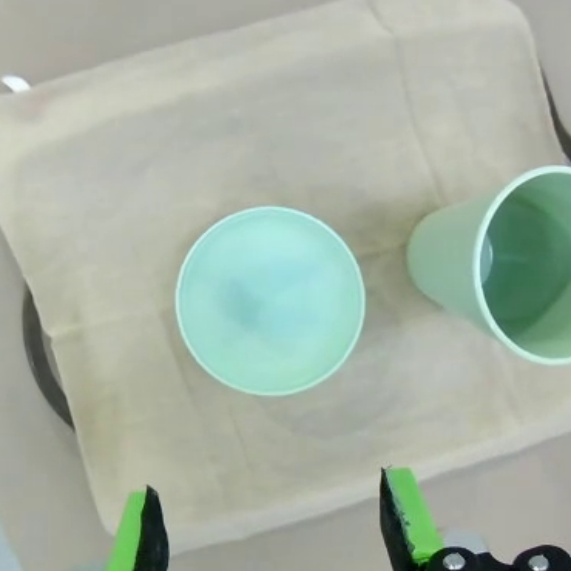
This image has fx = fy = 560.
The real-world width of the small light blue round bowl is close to 13cm.
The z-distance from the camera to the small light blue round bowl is 38cm.
